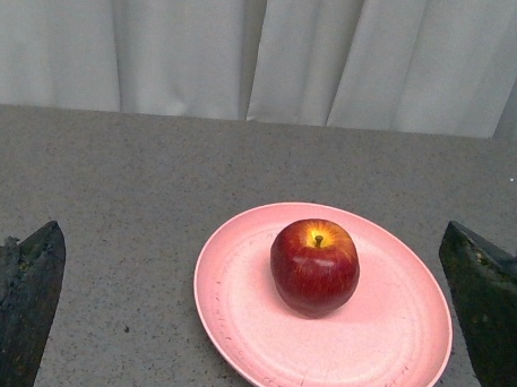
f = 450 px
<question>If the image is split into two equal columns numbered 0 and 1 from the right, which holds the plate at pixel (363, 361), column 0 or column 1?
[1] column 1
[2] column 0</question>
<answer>2</answer>
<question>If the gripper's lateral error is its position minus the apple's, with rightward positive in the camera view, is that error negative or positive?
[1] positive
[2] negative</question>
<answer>2</answer>
